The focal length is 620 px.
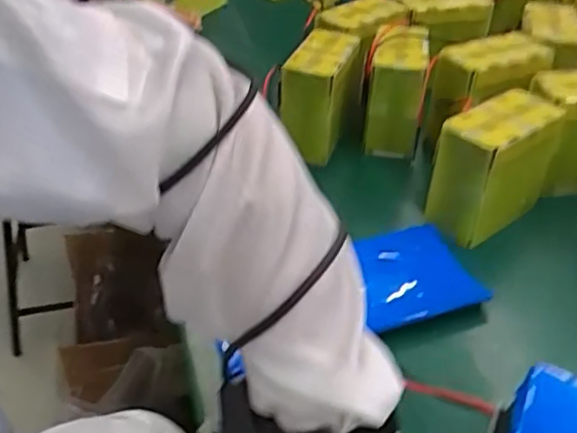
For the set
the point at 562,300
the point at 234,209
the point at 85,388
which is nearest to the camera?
the point at 234,209

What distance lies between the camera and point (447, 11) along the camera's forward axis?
39.25 inches

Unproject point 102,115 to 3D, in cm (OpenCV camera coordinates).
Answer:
(-8.0, -4.3, 26.1)

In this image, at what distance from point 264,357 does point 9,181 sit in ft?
0.551

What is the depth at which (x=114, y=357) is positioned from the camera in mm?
1095

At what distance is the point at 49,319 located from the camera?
1.431m

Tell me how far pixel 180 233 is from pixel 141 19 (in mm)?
114

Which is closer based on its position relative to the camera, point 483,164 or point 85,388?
point 483,164

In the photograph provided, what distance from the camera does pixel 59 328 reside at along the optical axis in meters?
1.440

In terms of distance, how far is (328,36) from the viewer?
0.894 m

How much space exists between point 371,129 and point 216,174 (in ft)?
1.983

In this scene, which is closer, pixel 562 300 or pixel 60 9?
pixel 60 9

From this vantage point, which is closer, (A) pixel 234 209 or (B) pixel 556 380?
(A) pixel 234 209

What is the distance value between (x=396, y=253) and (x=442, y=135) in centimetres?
14.5

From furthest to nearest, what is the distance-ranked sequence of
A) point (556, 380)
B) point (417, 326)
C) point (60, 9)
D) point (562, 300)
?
1. point (562, 300)
2. point (417, 326)
3. point (556, 380)
4. point (60, 9)

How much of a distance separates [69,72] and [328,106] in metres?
0.620

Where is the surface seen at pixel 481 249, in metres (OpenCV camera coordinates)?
(0.242, 0.041, 0.813)

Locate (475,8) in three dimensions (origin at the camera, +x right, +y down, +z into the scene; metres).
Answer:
(0.292, -0.327, 1.002)

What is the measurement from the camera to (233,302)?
1.113 ft

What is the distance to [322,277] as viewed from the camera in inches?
13.42

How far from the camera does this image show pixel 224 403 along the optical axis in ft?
1.247

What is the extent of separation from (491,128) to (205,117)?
47.9 centimetres

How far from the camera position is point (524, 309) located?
0.773 meters
